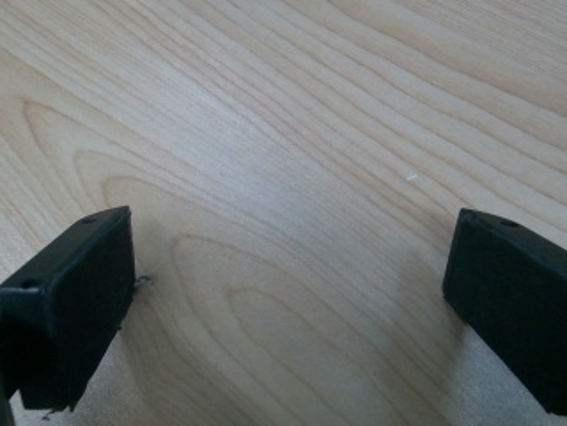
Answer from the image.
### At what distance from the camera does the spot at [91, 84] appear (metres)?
~0.130 m

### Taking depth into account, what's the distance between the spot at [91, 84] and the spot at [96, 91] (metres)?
~0.004 m

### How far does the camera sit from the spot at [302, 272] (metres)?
~0.104 m

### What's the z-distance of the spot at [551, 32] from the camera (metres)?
~0.155 m

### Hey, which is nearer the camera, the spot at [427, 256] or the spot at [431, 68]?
the spot at [427, 256]

